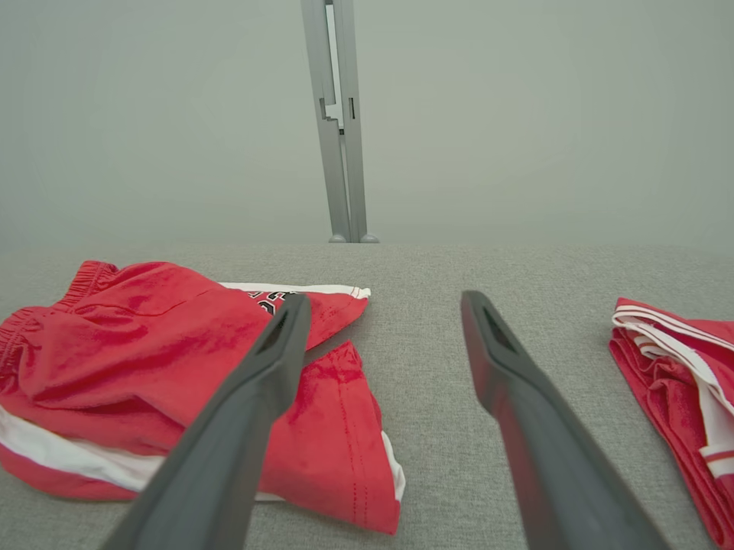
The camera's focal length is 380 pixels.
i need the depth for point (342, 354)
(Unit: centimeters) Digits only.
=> 26.7
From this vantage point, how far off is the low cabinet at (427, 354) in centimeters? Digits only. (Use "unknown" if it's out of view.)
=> unknown
